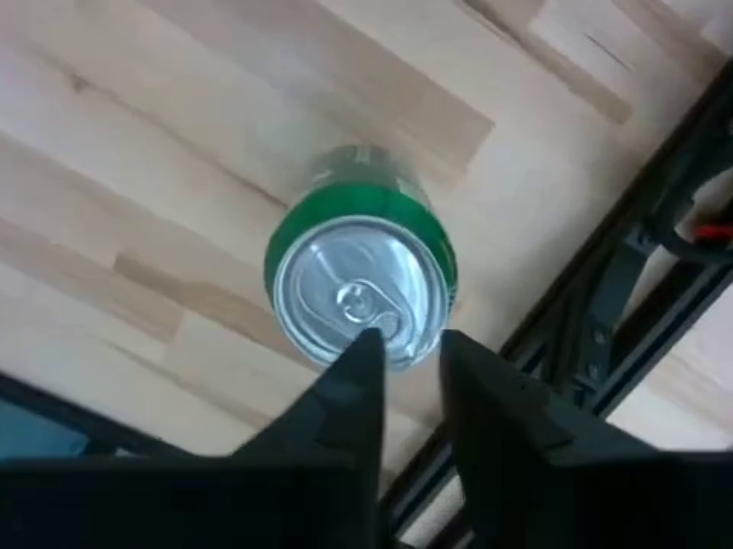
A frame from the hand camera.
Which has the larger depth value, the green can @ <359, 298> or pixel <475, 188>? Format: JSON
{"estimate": "pixel <475, 188>"}

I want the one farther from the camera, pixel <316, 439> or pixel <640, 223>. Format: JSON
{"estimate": "pixel <640, 223>"}

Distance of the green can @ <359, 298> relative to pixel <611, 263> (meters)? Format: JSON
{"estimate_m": 0.163}

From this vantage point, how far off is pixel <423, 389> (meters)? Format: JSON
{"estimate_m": 0.316}

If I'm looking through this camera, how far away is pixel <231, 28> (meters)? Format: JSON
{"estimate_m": 0.232}

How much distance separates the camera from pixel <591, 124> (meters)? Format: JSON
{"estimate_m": 0.250}

